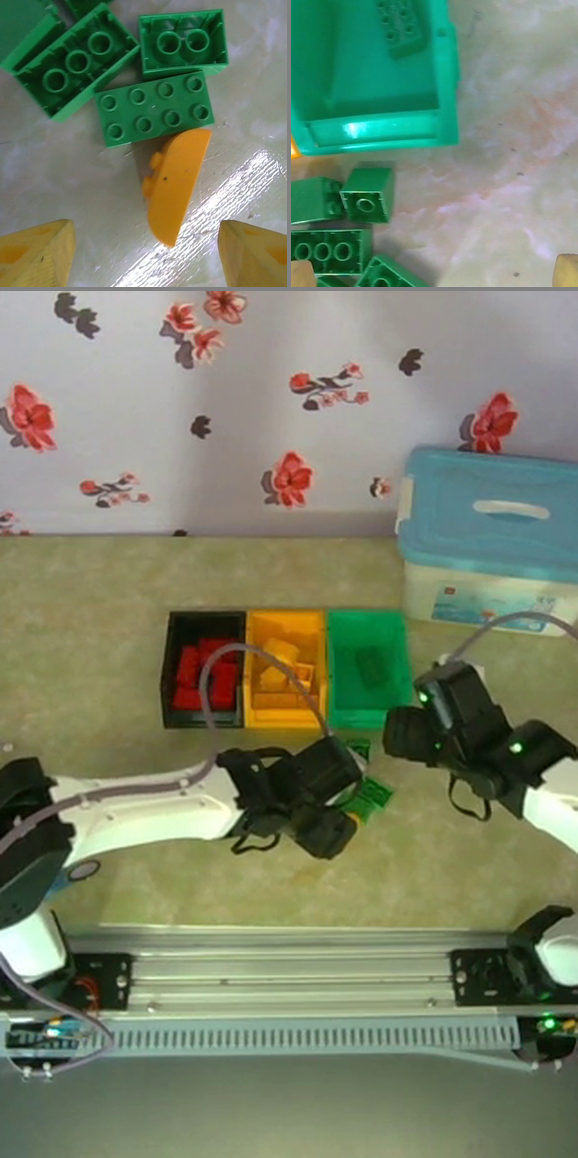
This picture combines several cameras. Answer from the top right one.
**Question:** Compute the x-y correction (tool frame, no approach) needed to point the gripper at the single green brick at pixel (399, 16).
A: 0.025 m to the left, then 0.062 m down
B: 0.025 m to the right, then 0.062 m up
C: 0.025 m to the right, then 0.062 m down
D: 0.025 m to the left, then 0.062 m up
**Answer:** D

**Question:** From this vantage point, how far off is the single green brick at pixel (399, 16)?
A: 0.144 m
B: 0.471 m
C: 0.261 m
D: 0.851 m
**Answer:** C

